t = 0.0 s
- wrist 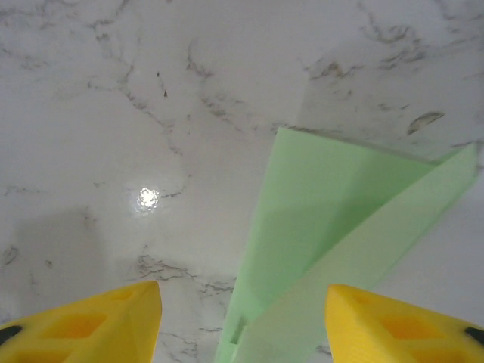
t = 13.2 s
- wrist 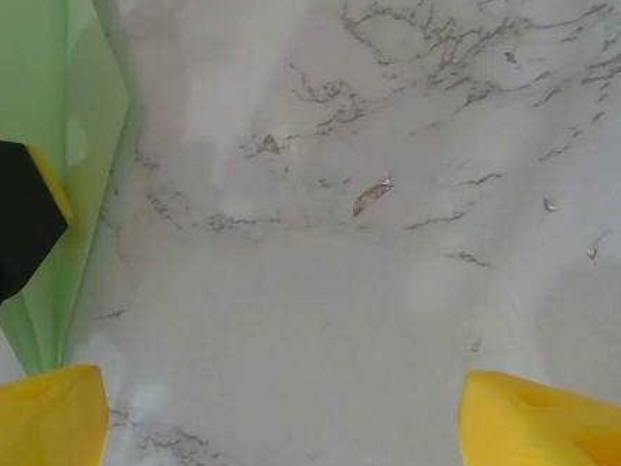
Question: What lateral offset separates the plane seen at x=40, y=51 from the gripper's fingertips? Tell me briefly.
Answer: Roughly 11.2 centimetres left.

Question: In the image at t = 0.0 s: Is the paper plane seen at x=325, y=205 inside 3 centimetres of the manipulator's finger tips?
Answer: No

